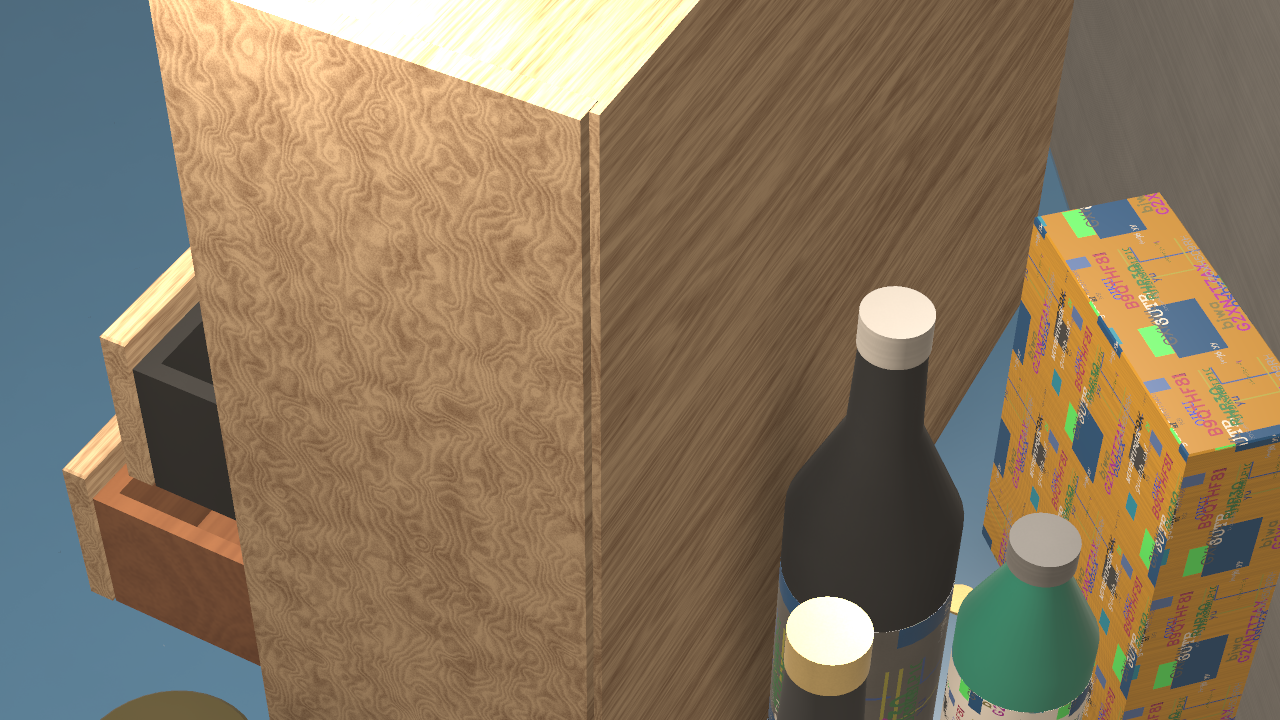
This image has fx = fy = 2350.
Query: Could you estimate how far the bottle at pixel 879,515 is from the camera, in centimetres? No need to be exact.
Result: About 96 cm.
Query: From the viewpoint of this shot, is the spot at pixel 922,452 under 40 cm away?
Result: No.
Query: Give me the range from the camera to the spot at pixel 1052,235. [centimetres] No need to be exact.
Result: About 107 cm.
Query: The spot at pixel 885,206 or the spot at pixel 1062,90, which one's closer?
Result: The spot at pixel 885,206.
